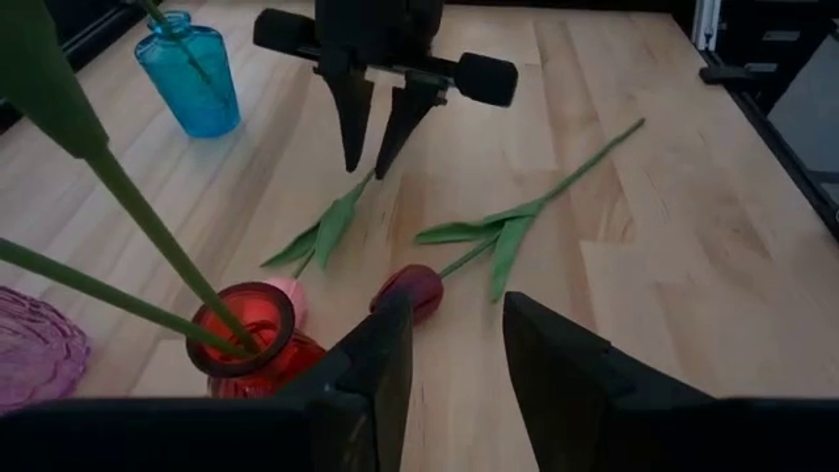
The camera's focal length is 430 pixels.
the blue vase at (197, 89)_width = 67 mm
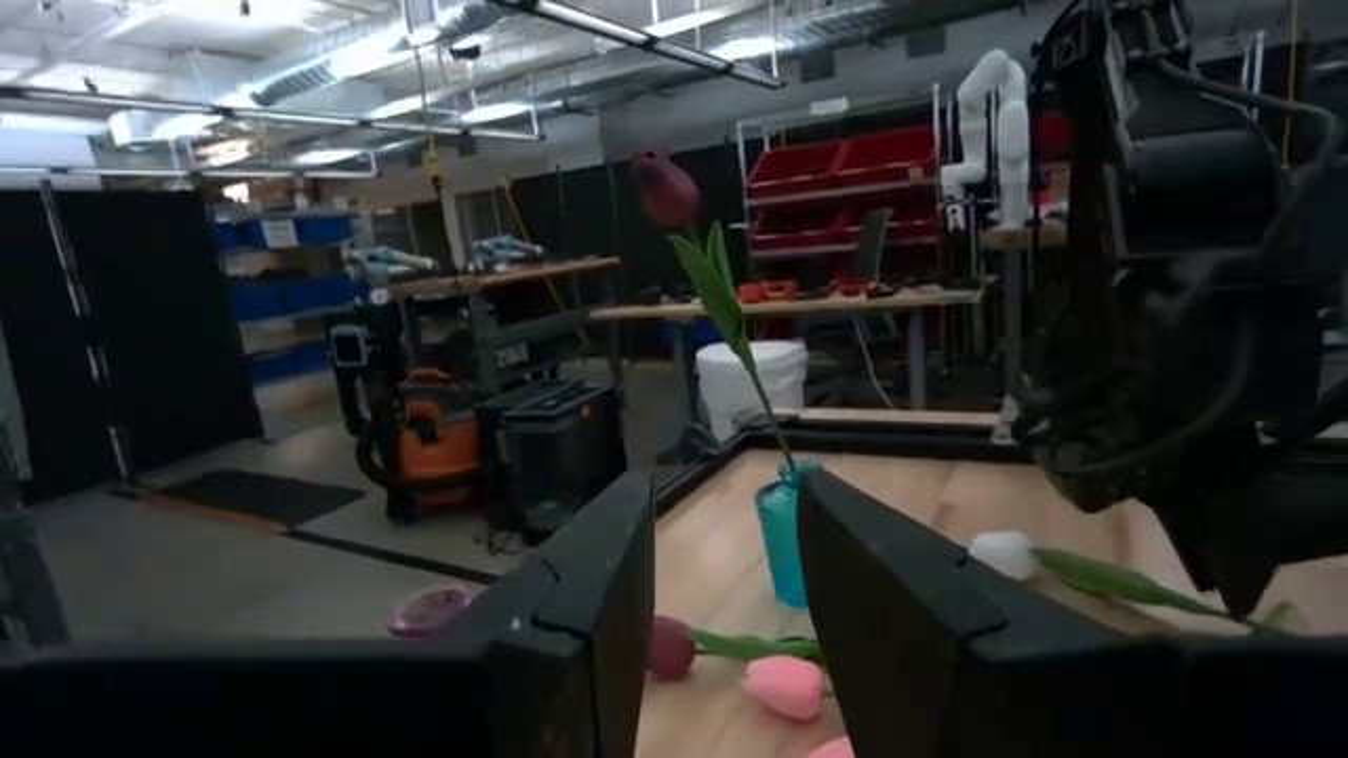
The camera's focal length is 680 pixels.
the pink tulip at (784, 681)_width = 30 mm
